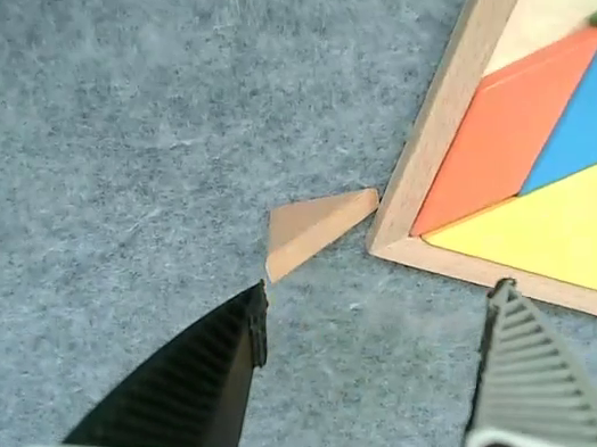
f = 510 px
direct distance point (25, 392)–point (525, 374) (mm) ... 193
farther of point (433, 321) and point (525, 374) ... point (433, 321)
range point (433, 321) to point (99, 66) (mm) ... 140
